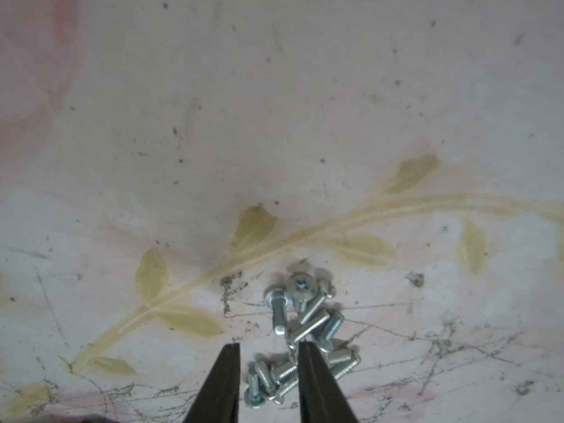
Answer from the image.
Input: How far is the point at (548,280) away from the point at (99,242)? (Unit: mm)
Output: About 183mm.
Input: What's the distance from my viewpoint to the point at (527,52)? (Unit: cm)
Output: Maybe 8cm.
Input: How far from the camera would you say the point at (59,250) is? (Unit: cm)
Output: About 9cm.
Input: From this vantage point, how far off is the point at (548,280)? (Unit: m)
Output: Close to 0.12m.
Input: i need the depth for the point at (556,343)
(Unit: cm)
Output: Close to 14cm.
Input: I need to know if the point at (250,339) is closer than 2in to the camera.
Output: No
